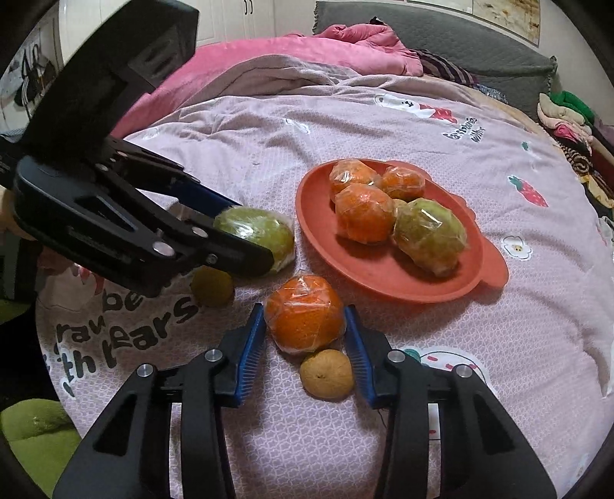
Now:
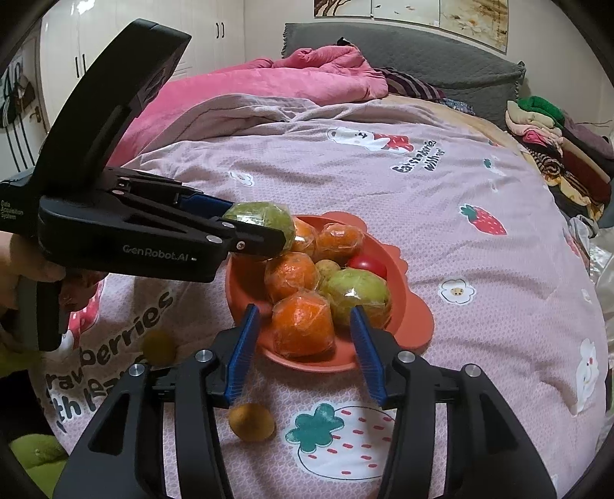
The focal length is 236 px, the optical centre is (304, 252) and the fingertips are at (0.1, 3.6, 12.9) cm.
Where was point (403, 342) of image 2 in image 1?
[488, 280]
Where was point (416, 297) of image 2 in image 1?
[489, 242]
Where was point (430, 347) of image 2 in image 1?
[503, 294]
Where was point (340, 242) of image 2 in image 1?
[408, 181]
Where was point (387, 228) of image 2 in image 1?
[448, 182]
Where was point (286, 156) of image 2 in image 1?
[341, 112]
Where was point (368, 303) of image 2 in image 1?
[454, 236]
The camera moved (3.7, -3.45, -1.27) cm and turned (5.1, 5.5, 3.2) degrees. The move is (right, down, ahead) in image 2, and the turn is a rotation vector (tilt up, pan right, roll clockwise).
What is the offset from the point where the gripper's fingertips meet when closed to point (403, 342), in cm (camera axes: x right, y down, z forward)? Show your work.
Same point in image 1: (488, 280)
Lens distortion: too large to triangulate
Depth by eye ≈ 12.7 cm
Right of the camera ≈ 6.0 cm
Down from the camera ≈ 5.4 cm
From the fingertips = (right, down, depth) - fingertips = (6.0, 5.4, 12.7) - (0.1, 3.6, 12.9) = (5.9, 1.8, -0.2) cm
Between the fingers? no
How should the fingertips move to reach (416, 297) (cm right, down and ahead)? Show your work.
Same point in image 1: (489, 242)
Lens distortion: too large to triangulate
Depth by eye ≈ 15.3 cm
Right of the camera ≈ 8.0 cm
Down from the camera ≈ 3.2 cm
From the fingertips = (right, down, depth) - fingertips = (8.0, 3.2, 15.3) - (0.1, 3.6, 12.9) = (7.9, -0.4, 2.4) cm
Between the fingers? no
